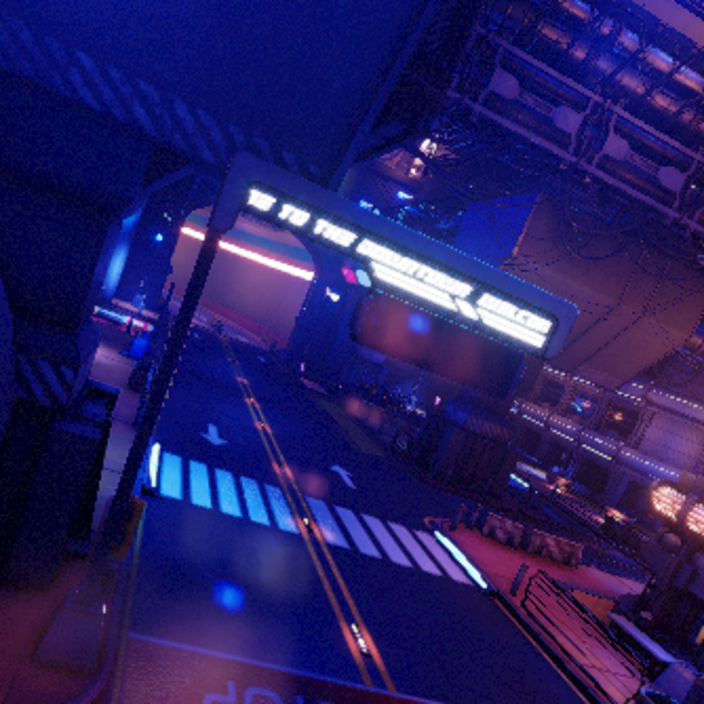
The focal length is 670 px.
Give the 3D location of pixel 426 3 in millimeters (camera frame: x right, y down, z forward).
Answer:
(856, -3973, 8504)

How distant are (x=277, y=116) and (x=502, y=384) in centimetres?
493

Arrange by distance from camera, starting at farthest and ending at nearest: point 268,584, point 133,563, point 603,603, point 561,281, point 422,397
point 422,397, point 561,281, point 603,603, point 268,584, point 133,563

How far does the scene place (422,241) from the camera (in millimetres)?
9399

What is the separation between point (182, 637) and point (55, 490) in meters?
3.30

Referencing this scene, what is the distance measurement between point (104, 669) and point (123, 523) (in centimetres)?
216

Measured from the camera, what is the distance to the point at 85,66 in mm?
9535

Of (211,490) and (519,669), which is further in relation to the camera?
(211,490)

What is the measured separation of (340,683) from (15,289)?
28.0ft

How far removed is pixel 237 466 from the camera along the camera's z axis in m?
22.4

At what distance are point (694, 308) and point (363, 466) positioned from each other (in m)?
17.1

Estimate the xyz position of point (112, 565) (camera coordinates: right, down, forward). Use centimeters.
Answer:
(-365, 329, 984)

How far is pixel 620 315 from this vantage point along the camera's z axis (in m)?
28.8

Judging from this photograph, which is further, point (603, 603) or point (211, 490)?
point (603, 603)

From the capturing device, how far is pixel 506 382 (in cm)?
999

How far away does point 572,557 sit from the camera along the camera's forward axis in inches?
1034

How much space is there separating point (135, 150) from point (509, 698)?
490 inches

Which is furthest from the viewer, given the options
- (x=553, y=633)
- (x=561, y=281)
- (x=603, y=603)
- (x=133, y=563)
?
(x=561, y=281)

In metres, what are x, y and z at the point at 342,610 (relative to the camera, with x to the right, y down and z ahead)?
(-0.22, 5.84, 14.46)

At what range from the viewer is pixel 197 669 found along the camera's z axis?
401 inches

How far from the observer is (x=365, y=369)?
59489 mm

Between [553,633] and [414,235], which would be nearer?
[414,235]

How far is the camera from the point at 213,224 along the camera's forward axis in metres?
8.71
